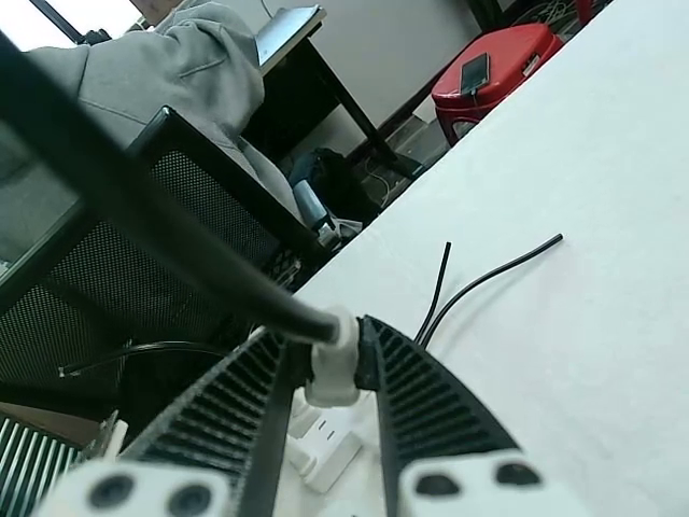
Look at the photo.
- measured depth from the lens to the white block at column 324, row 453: 29.1 centimetres
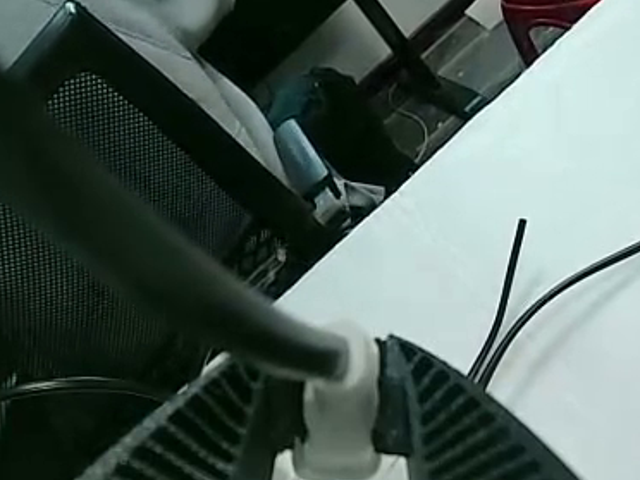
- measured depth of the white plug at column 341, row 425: 12.3 centimetres
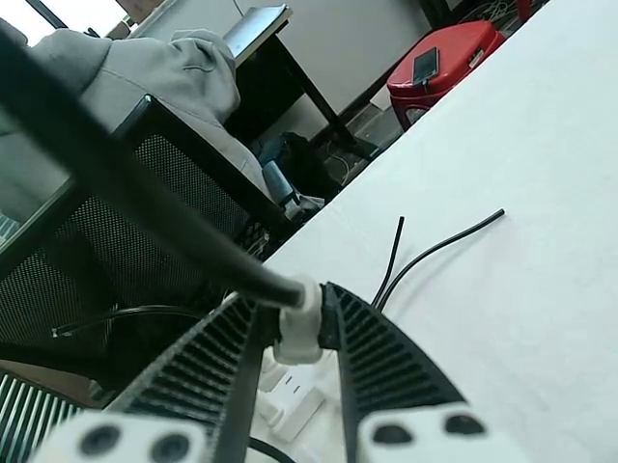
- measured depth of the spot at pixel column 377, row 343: 10.3 centimetres
